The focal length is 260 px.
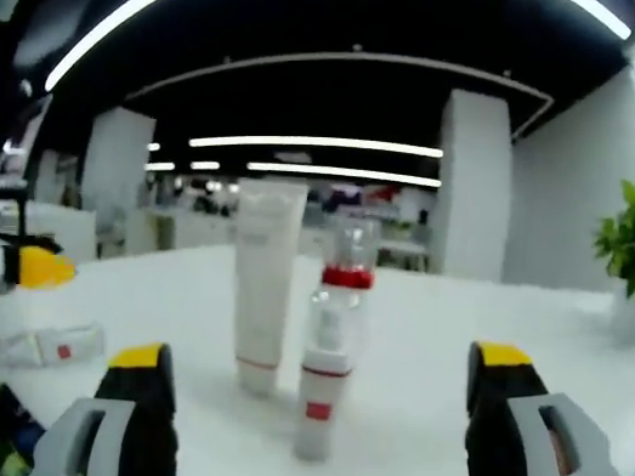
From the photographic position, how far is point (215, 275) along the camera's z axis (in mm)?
591

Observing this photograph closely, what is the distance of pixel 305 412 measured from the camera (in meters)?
0.126

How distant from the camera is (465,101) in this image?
88.56 inches

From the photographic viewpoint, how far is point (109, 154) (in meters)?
3.069

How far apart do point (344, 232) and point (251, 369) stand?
142 millimetres

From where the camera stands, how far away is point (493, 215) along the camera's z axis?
7.433 ft

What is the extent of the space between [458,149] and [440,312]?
97.78 inches

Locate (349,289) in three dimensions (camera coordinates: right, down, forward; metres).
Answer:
(0.021, 0.035, 0.169)

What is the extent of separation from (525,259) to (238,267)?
3.689 metres

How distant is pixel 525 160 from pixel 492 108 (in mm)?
1252

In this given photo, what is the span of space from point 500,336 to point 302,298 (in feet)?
1.321

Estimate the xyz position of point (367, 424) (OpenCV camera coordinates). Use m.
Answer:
(0.042, 0.162, 0.176)

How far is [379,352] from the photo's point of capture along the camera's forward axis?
0.315m

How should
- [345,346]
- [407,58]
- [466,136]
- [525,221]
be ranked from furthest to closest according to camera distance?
[525,221]
[466,136]
[407,58]
[345,346]

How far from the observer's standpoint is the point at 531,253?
2.442m

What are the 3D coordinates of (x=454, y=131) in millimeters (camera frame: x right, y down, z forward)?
(1491, -1156, 2342)

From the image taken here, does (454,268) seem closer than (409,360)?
No

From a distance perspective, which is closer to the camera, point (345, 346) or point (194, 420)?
point (345, 346)

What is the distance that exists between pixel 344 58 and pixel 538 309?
2898mm

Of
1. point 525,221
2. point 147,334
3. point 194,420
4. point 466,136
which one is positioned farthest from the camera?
point 525,221

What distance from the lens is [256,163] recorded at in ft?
15.011

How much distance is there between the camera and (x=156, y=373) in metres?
0.073

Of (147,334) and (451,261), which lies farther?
(451,261)
